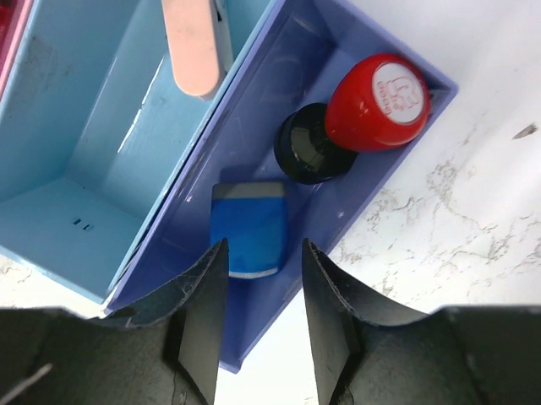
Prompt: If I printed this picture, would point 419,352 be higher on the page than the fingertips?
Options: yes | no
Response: no

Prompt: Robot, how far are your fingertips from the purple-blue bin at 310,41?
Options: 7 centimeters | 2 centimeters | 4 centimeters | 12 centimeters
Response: 12 centimeters

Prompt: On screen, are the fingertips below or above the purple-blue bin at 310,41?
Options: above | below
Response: below

